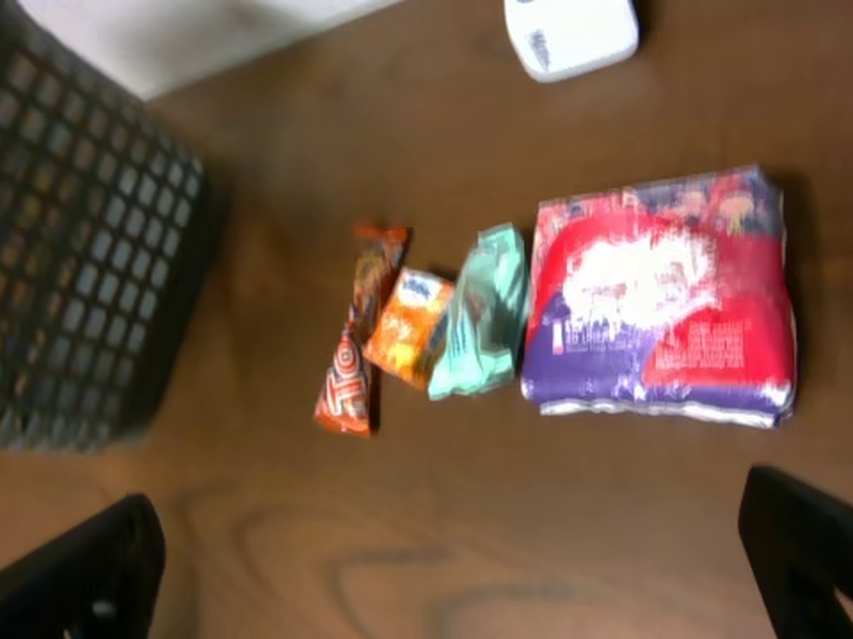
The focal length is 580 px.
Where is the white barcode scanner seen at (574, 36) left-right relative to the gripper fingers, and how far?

My estimate is 3.9 in right.

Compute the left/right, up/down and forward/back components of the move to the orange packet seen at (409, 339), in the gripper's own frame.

It's 0.7 in left, 4.4 in down and 11.4 in forward in the gripper's frame.

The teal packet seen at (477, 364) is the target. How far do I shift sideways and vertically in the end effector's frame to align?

The alignment correction needed for the teal packet seen at (477, 364) in gripper coordinates is 1.0 in right and 3.9 in down.

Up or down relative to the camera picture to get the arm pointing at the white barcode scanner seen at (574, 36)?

Up, as the camera sees it.

